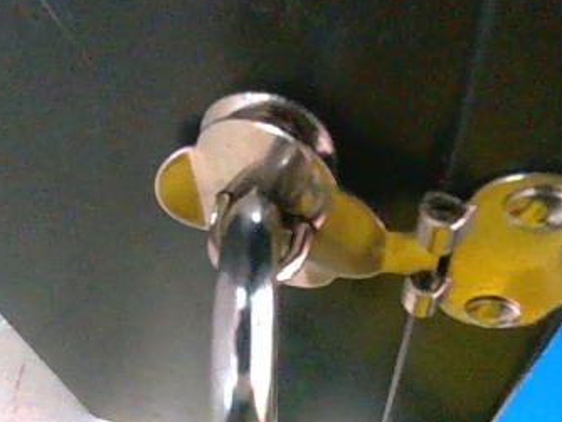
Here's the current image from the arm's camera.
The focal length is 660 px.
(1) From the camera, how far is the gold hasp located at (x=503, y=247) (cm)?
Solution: The camera is 6.5 cm from the gold hasp located at (x=503, y=247).
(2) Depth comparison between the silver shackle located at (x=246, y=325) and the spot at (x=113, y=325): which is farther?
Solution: Farther: the spot at (x=113, y=325)
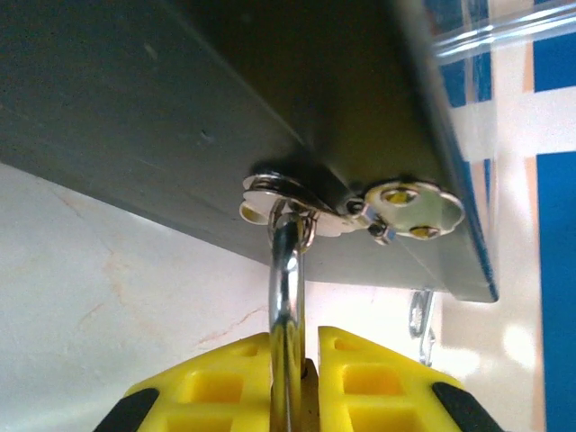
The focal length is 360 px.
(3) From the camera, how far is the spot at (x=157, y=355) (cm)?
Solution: The camera is 10.5 cm from the spot at (x=157, y=355).
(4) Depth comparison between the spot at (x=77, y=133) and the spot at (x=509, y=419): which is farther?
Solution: Farther: the spot at (x=509, y=419)
